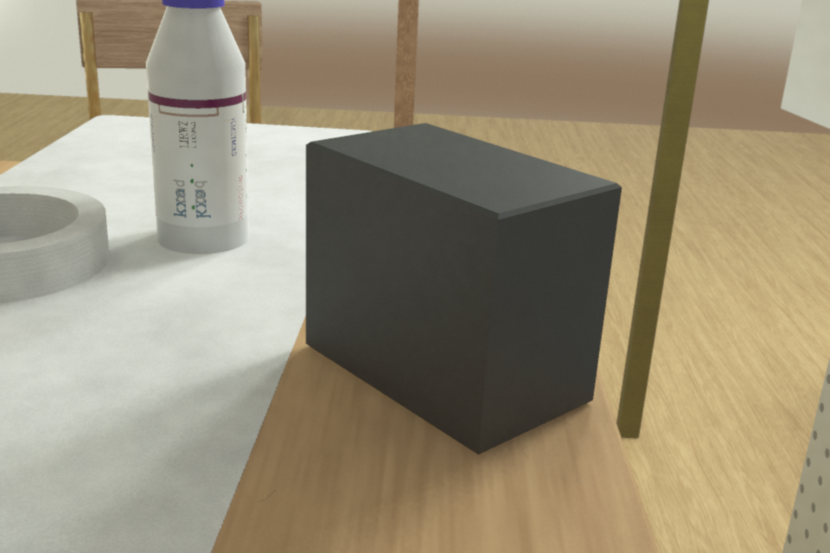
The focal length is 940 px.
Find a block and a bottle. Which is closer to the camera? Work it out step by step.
Block: pixel (458, 276), depth ≈ 31.8 cm
Bottle: pixel (198, 130), depth ≈ 46.8 cm
Compare the depths: 31.8 < 46.8
Closer: block
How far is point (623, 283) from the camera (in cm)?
295.2
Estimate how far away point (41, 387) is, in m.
0.361
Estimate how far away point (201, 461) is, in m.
0.320
